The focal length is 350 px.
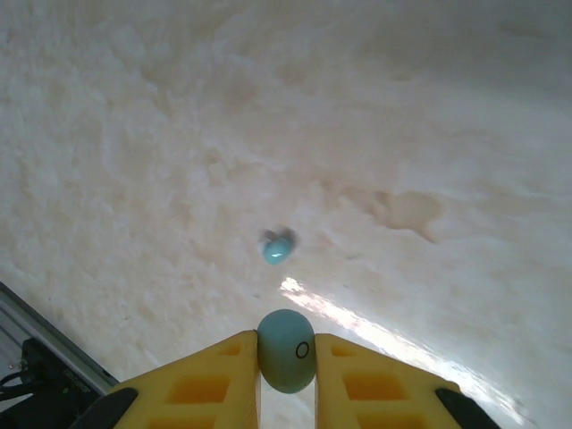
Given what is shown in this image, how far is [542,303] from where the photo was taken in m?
0.183

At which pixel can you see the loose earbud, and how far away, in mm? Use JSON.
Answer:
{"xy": [278, 249], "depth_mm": 240}

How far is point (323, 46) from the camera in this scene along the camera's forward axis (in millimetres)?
217

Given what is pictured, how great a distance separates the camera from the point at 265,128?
244mm

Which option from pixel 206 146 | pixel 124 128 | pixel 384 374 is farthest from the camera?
pixel 124 128

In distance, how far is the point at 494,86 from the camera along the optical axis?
179 millimetres

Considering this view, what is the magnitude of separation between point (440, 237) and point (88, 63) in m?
0.332

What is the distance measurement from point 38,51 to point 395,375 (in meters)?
0.438

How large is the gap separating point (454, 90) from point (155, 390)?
196 mm

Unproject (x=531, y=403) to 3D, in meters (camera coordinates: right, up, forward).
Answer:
(0.135, -0.102, 0.192)

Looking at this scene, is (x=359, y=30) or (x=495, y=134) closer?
(x=495, y=134)

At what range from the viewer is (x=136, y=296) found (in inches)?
13.12

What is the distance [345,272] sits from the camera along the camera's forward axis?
232mm

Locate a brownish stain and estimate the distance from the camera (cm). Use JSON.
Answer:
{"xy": [407, 210], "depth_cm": 20.8}

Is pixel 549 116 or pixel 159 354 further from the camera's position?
pixel 159 354

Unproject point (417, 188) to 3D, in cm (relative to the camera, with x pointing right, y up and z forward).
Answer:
(7.6, 1.8, 20.4)

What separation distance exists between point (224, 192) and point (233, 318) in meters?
0.101

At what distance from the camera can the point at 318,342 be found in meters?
0.083

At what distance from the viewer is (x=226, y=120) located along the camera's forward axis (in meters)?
0.258
